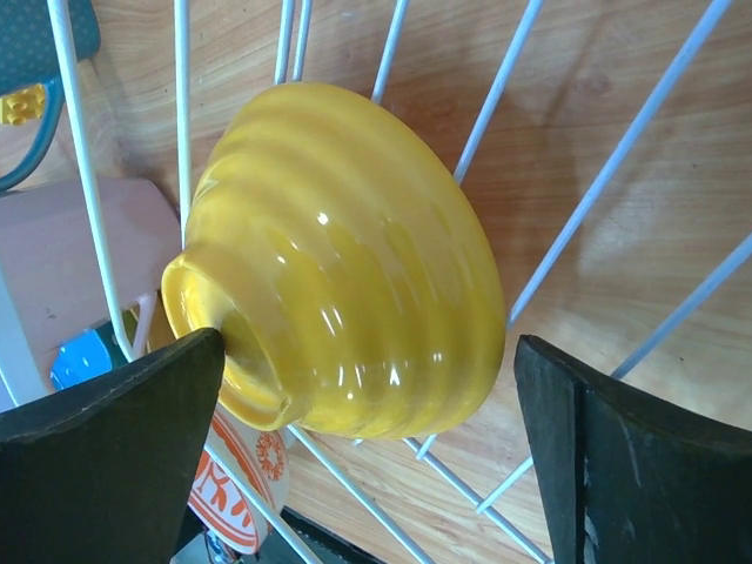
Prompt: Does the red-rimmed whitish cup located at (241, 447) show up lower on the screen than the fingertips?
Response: yes

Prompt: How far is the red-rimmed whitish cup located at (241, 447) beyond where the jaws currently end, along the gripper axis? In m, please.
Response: roughly 0.016 m

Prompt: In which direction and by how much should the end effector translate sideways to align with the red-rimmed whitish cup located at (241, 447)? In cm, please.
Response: left 6.8 cm

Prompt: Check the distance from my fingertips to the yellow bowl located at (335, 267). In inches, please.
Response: roughly 1.4 in

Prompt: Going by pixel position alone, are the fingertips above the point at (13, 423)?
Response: yes

